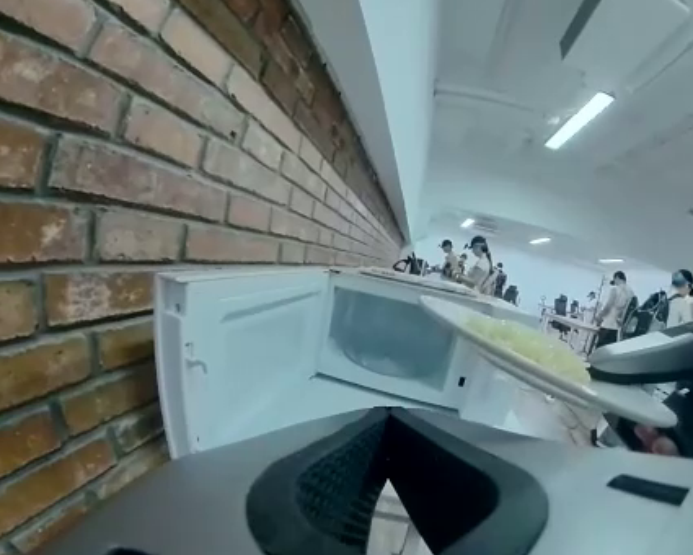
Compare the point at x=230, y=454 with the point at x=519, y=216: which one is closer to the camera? point at x=230, y=454
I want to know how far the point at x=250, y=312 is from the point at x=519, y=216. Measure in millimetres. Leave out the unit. 3921
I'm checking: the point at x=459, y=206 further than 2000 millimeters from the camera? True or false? True.
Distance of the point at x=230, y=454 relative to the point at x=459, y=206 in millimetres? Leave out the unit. 3895
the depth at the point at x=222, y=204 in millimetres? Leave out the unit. 355
